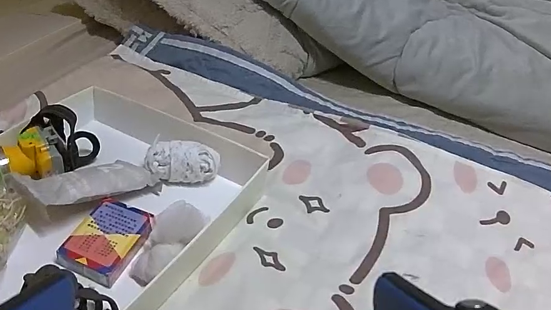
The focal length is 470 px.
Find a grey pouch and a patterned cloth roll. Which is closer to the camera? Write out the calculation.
Grey pouch: pixel (87, 188), depth ≈ 45.3 cm
Patterned cloth roll: pixel (184, 163), depth ≈ 50.9 cm
Comparison: 45.3 < 50.9
Closer to the camera: grey pouch
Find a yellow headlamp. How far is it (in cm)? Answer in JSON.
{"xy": [34, 154], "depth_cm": 48.0}
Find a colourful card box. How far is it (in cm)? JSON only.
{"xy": [106, 241], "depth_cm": 41.9}
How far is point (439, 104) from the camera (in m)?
0.675
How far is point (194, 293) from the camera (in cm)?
40.3
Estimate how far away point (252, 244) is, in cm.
45.7
